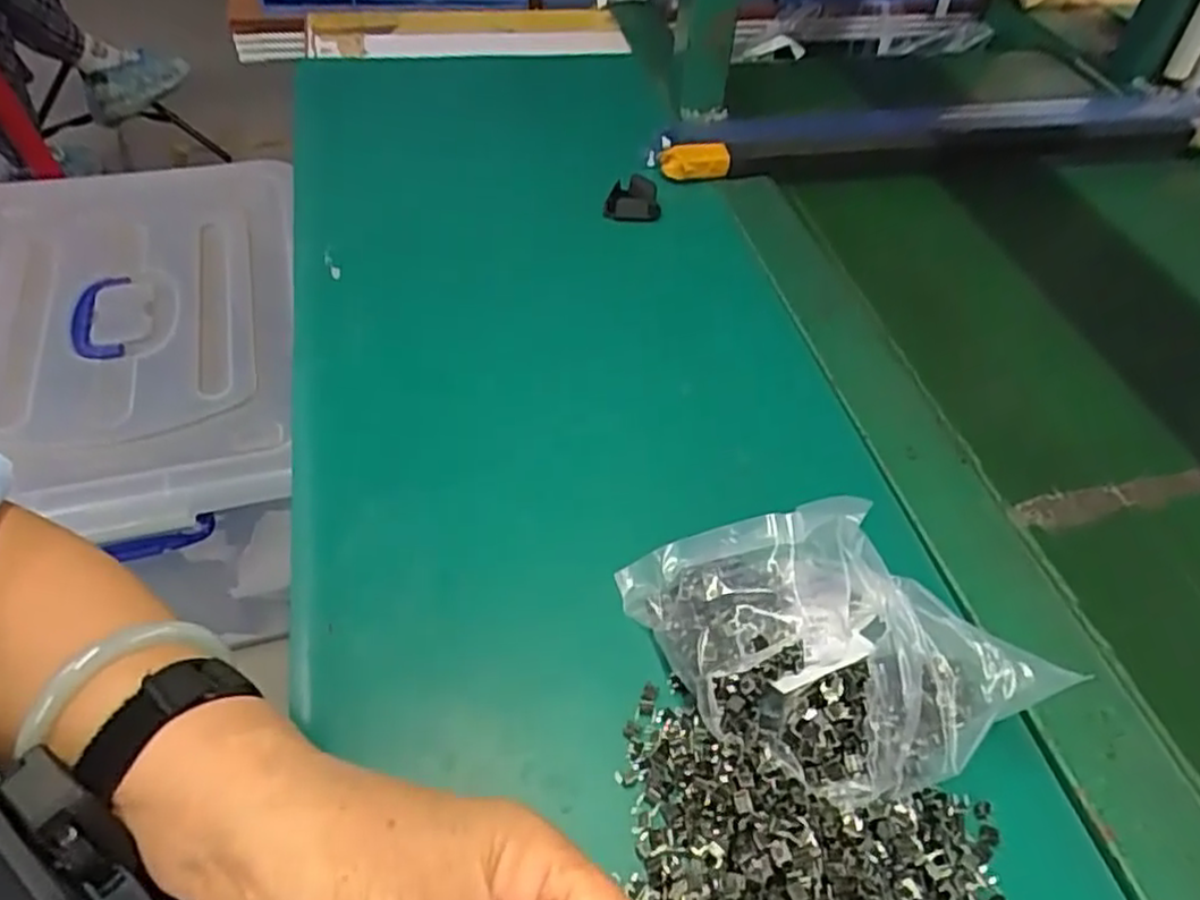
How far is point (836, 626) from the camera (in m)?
0.28
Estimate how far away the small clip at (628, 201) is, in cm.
56.4
